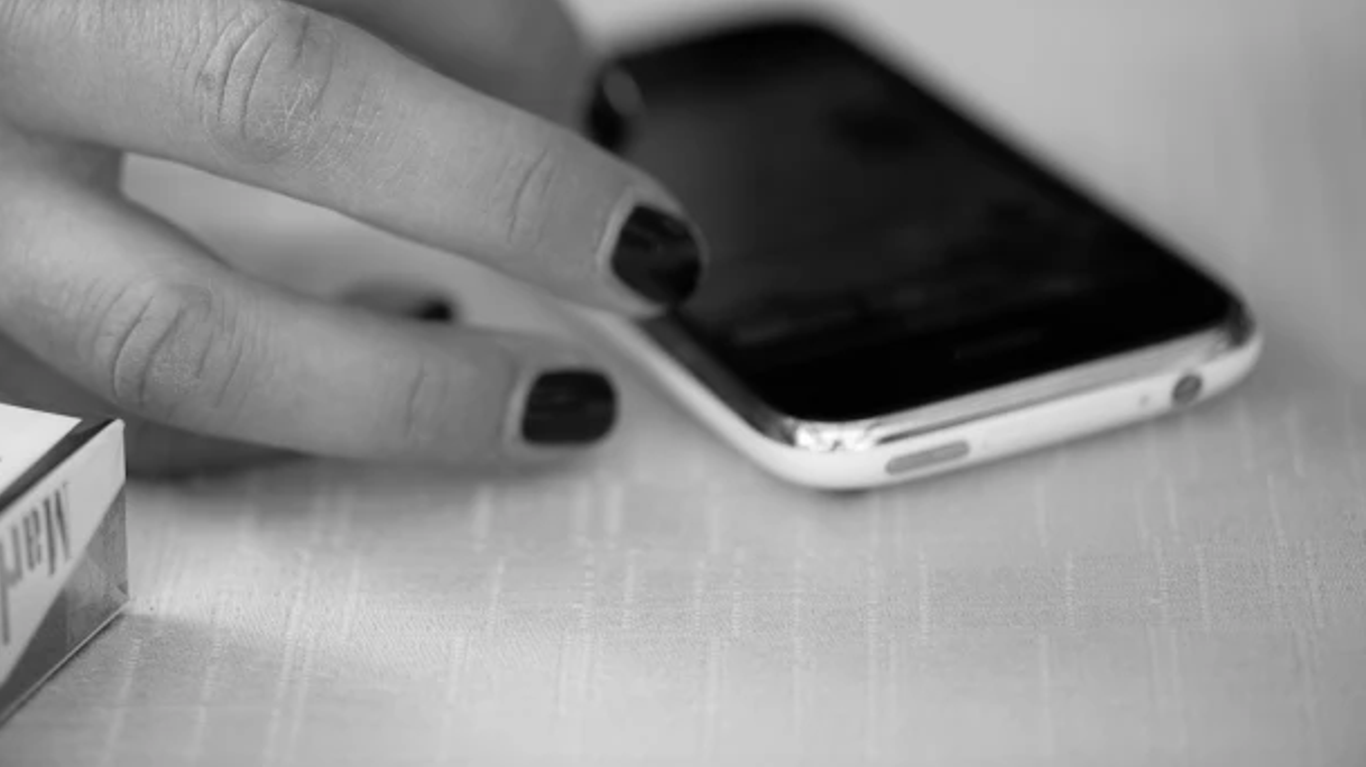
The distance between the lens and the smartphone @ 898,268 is 34.3 centimetres.
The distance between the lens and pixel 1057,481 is 31.6 centimetres.
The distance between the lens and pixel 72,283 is 31.3 centimetres.
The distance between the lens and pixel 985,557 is 30.5 centimetres.
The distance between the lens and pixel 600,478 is 32.2 centimetres.
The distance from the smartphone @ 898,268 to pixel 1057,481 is 3.8 centimetres.
